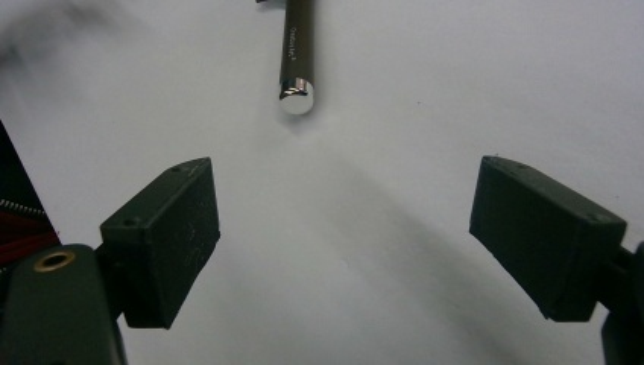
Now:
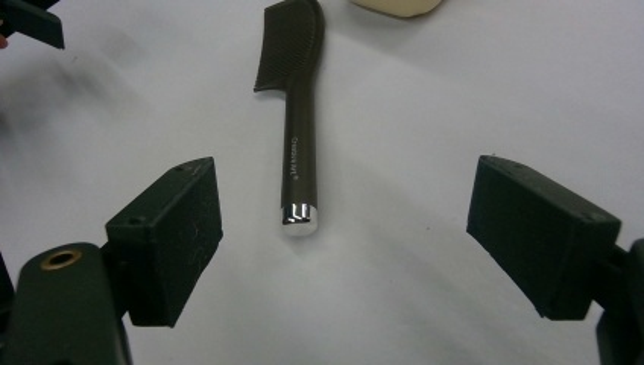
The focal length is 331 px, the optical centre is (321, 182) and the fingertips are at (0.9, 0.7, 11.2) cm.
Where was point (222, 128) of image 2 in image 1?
[225, 38]
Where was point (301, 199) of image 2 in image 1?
[298, 76]
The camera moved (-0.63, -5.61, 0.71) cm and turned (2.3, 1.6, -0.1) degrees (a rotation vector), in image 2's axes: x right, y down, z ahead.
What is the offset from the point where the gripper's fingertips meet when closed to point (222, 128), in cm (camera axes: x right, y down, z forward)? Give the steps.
In image 1: (225, 38)
Lens distortion: small
With the camera's turn undone = (225, 38) rotated by (-2.3, -1.6, 0.1) degrees = (217, 52)
Shift in y = 52 - 128 = -76 px
Pixels from centre = 52 - 182 = -130 px
Depth = (focal length * move down - pixels from centre * move ahead) / shift = (331 * (-5.61) - (-130) * 0.71) / (-76) = (-1856.91 - (-92.3)) / (-76) = -1764.61 / (-76) = 23.2 cm
Right of the camera = (x - centre x) * depth / focal length = (222 - 321) * 23.2 / 331 = -6.9 cm
Down from the camera = (y - centre y) * depth / focal length = (128 - 182) * 23.2 / 331 = -3.8 cm
From the fingertips = (right, down, depth) - fingertips = (-6.9, -3.8, 23.2) - (0.9, 0.7, 11.2) = (-7.8, -4.5, 12.0) cm
Is that point where the fingertips would close? no
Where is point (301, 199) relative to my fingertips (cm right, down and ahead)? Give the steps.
In image 1: (298, 76)
Lens distortion: small
With the camera's turn undone = (298, 76) rotated by (-2.3, -1.6, 0.1) degrees = (289, 90)
Shift in y = 90 - 199 = -109 px
Pixels from centre = 90 - 182 = -92 px
Depth = (focal length * move down - pixels from centre * move ahead) / shift = (331 * (-5.61) - (-92) * 0.71) / (-109) = (-1856.91 - (-65.32)) / (-109) = -1791.59 / (-109) = 16.4 cm
Right of the camera = (x - centre x) * depth / focal length = (301 - 321) * 16.4 / 331 = -1.0 cm
Down from the camera = (y - centre y) * depth / focal length = (199 - 182) * 16.4 / 331 = 0.8 cm
From the fingertips = (right, down, depth) - fingertips = (-1.0, 0.8, 16.4) - (0.9, 0.7, 11.2) = (-1.9, 0.1, 5.2) cm
Is that point where the fingertips would close? no
